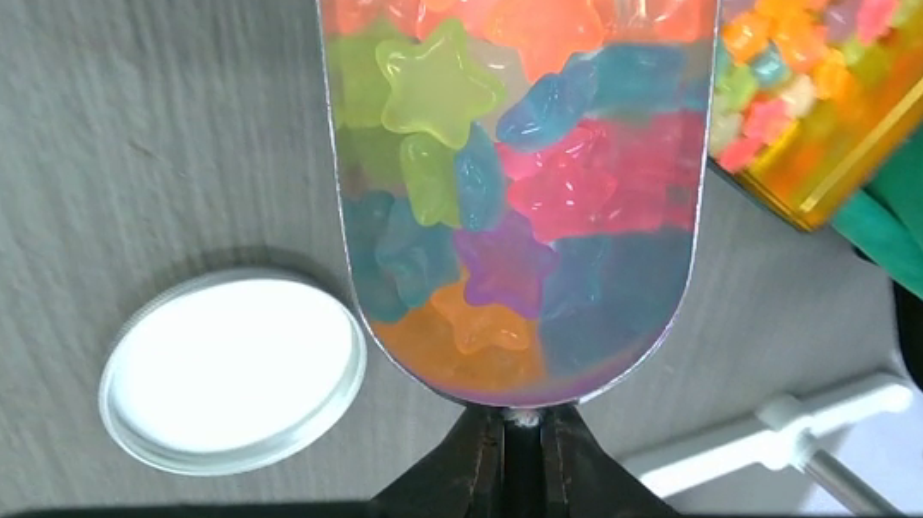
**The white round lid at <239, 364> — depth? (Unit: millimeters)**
234 mm

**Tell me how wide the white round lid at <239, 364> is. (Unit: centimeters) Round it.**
9 cm

